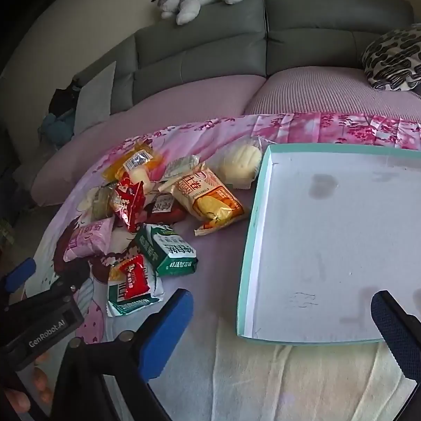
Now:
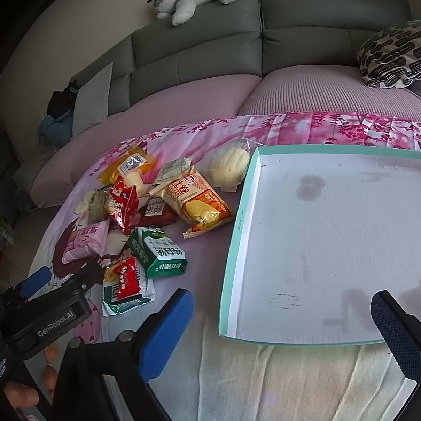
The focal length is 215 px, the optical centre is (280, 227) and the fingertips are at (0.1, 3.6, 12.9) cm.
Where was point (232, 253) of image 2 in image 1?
[248, 251]
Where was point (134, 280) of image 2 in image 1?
[142, 279]
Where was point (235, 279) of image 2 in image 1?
[251, 277]
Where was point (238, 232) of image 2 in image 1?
[253, 229]
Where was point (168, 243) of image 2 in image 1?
[178, 240]
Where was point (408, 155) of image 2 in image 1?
[416, 156]
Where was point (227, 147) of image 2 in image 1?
[238, 144]
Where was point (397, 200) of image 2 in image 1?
[407, 199]
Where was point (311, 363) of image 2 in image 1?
[329, 361]
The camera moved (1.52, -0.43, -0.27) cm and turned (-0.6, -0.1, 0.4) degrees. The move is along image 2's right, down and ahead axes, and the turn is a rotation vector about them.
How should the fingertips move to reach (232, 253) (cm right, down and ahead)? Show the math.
Match in image 1: (248, 251)
Lens distortion: small
Corrected for the turn = (248, 251) rotated by (0.6, 0.1, -0.4) degrees = (249, 249)
Shift in x = 249 - 232 = 17 px
Pixels from centre = 249 - 280 = -31 px
Depth = (focal length * move right - pixels from centre * move ahead) / shift = (215 * 1.52 - (-31) * (-0.27)) / 17 = (326.8 - 8.37) / 17 = 318.43 / 17 = 18.7 cm
Right of the camera = (x - centre x) * depth / focal length = (232 - 280) * 18.7 / 215 = -4.2 cm
Down from the camera = (y - centre y) * depth / focal length = (253 - 227) * 18.7 / 215 = 2.3 cm
Offset = (right, down, depth) - fingertips = (-4.2, 2.3, 18.7) - (0.1, 3.6, 12.9) = (-4.3, -1.3, 5.8) cm
If I closed now, would that point be between the fingertips? no
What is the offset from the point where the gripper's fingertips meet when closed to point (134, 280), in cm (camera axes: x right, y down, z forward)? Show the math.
Match in image 1: (142, 279)
Lens distortion: too large to triangulate
Depth ≈ 16.6 cm
Right of the camera ≈ -14.0 cm
Down from the camera ≈ 5.0 cm
Offset = (right, down, depth) - fingertips = (-14.0, 5.0, 16.6) - (0.1, 3.6, 12.9) = (-14.1, 1.4, 3.7) cm
If I closed now, would that point be between the fingertips? no
